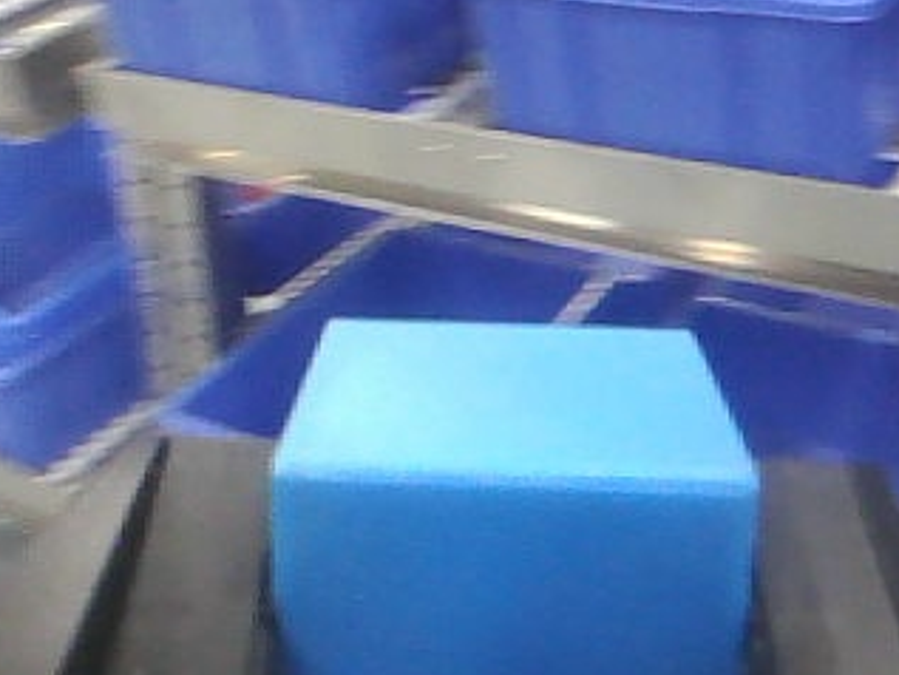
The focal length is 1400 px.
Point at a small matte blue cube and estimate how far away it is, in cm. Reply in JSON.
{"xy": [514, 509], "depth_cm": 9.1}
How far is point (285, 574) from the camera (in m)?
0.094
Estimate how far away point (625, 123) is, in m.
1.099
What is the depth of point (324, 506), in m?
0.092
